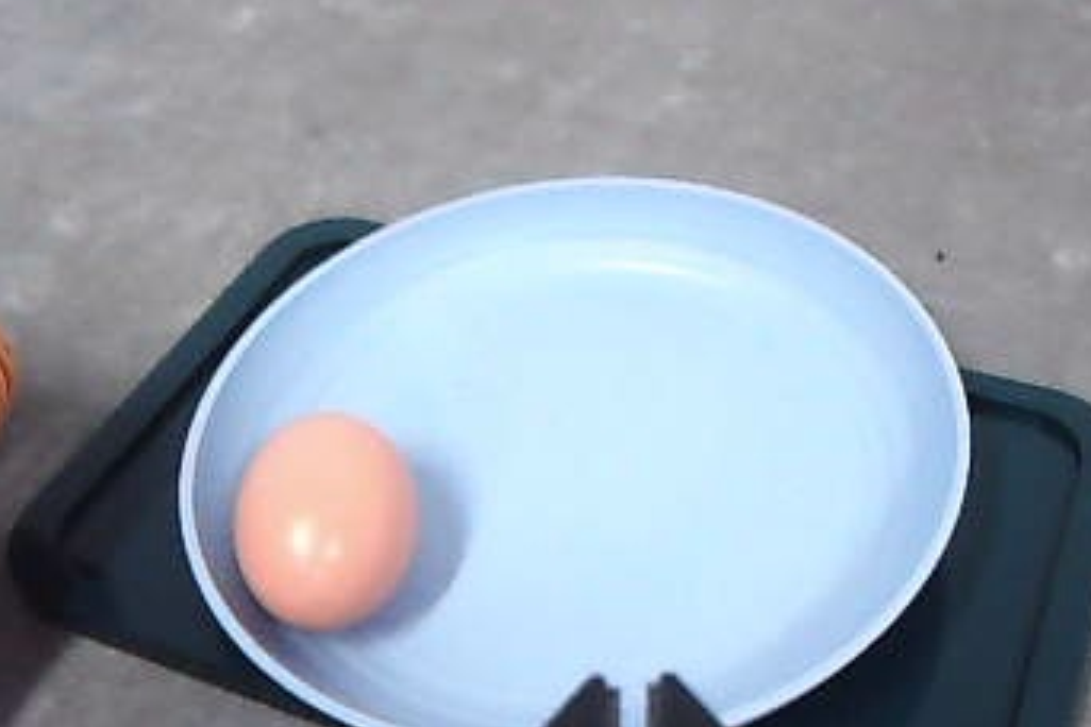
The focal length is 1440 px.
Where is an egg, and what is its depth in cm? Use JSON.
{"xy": [326, 521], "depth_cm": 33.3}
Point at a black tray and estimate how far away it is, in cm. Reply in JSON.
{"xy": [1031, 661], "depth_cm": 34.2}
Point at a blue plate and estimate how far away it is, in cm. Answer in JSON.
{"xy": [636, 381], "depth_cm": 40.5}
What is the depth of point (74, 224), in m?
0.483
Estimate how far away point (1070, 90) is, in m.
0.522
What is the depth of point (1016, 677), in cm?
34.1
